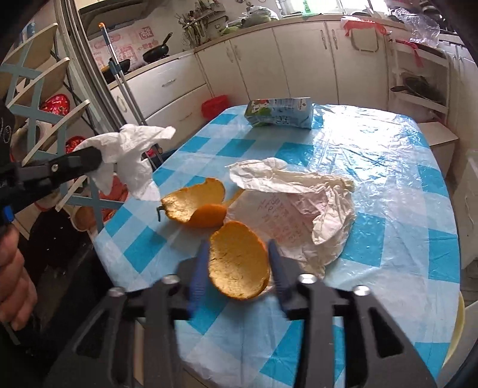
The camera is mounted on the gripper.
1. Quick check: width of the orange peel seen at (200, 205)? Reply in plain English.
Edge to edge, the orange peel seen at (200, 205) spans 2.7 inches.
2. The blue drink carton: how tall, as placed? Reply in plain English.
As it sits, the blue drink carton is 2.1 inches tall.
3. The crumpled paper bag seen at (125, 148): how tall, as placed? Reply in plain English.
The crumpled paper bag seen at (125, 148) stands 5.5 inches high.
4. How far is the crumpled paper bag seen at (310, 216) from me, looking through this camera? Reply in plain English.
From the lens, the crumpled paper bag seen at (310, 216) is about 6.0 inches away.
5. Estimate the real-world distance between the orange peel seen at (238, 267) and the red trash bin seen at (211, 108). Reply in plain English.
The distance separating the orange peel seen at (238, 267) and the red trash bin seen at (211, 108) is roughly 58.8 inches.
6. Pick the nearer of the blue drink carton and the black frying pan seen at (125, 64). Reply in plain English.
From the camera's viewpoint, the closer of the blue drink carton and the black frying pan seen at (125, 64) is the blue drink carton.
